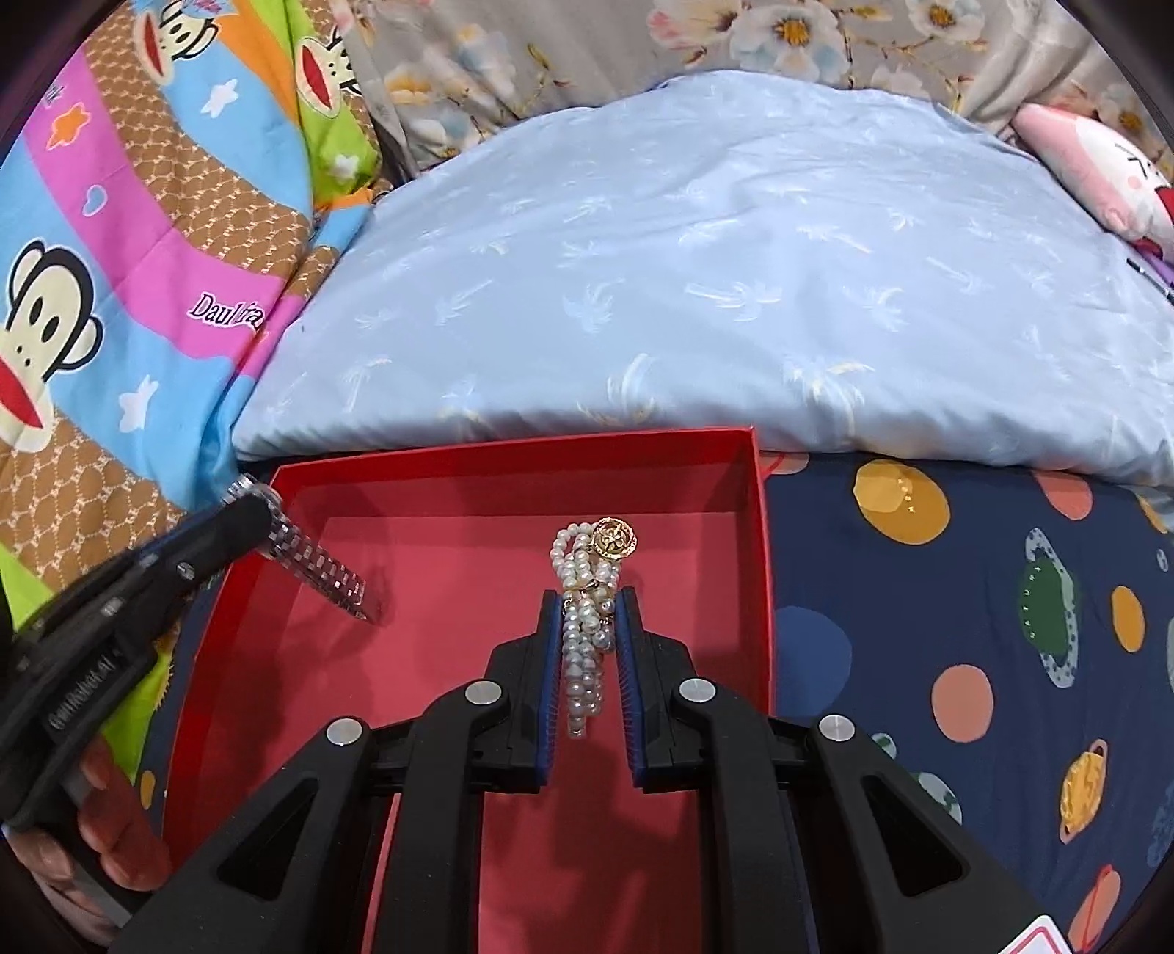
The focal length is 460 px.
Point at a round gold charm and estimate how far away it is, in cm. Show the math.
Location: (614, 539)
Endpoints: (591, 530), (635, 547)
Size in the image = √((635 − 591)² + (547 − 530)²) = 47 px
Actual size ≈ 1.4 cm
Distance = focal length × actual size ÷ size in the image = 460 × 1.4 ÷ 47 = 13.7 cm
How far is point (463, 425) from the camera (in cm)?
21.2
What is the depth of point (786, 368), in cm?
17.4
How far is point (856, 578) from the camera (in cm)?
15.0
